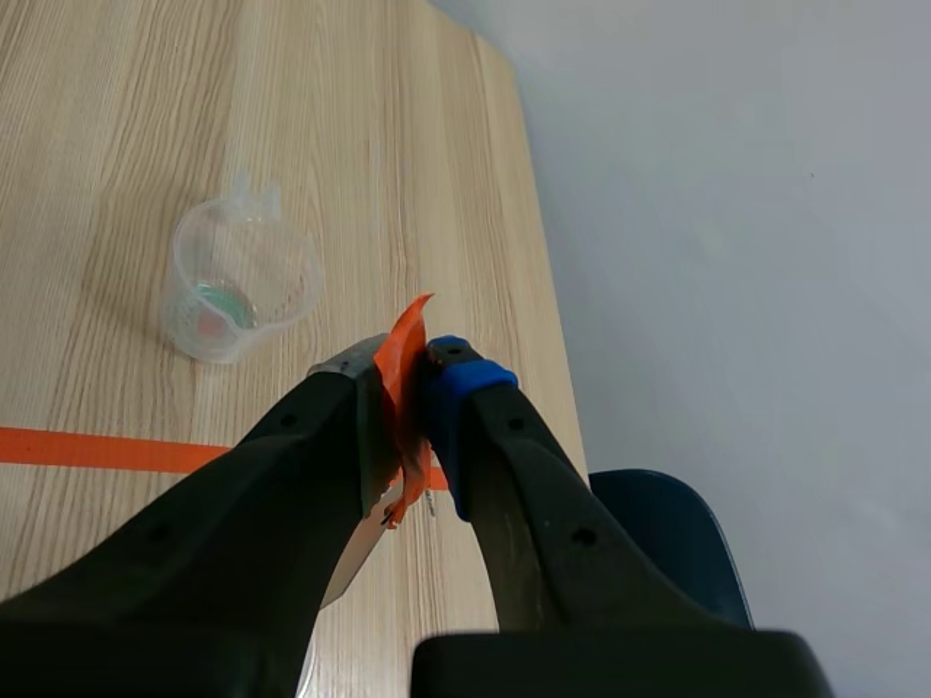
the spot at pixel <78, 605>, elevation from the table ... 13.1 inches
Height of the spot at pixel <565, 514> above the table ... 13.8 inches
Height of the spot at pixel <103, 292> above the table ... 0.0 inches
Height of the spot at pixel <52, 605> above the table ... 13.0 inches
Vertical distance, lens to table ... 15.7 inches
